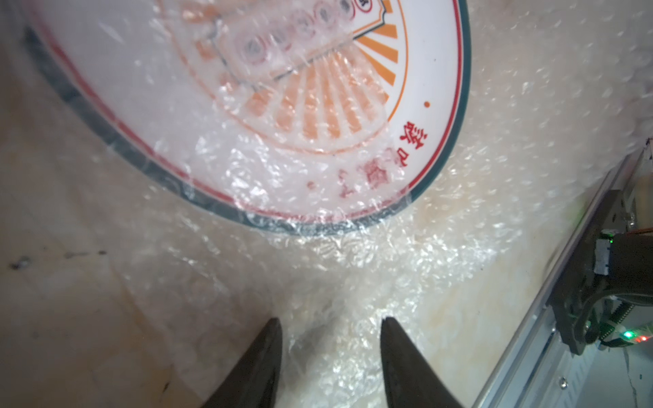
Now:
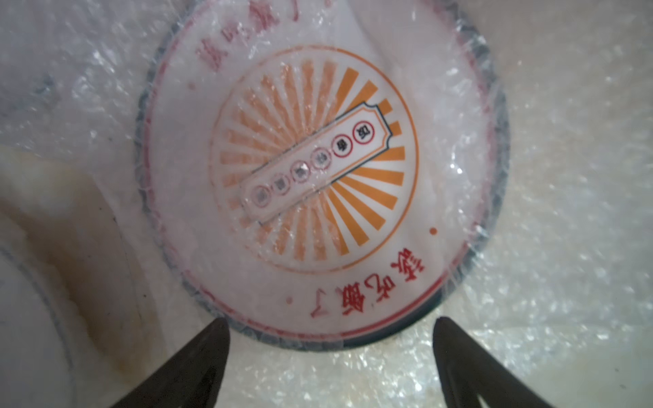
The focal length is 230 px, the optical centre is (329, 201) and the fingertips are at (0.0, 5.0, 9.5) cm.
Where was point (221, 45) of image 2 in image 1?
out of view
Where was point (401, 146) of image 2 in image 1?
[394, 24]
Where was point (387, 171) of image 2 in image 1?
[385, 47]
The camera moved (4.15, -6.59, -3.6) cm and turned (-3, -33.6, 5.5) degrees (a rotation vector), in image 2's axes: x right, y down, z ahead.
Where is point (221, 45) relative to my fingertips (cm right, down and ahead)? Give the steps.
In image 1: out of view, so can't triangulate
Estimated depth ≈ 12.3 cm
Right of the camera ≈ -5.8 cm
Down from the camera ≈ -7.9 cm
From the fingertips = (right, down, depth) − fingertips = (-5.8, -7.9, 12.3) − (0.0, 5.0, 9.5) = (-5.8, -12.9, 2.8) cm
Would closing now pinch that exact spot? no
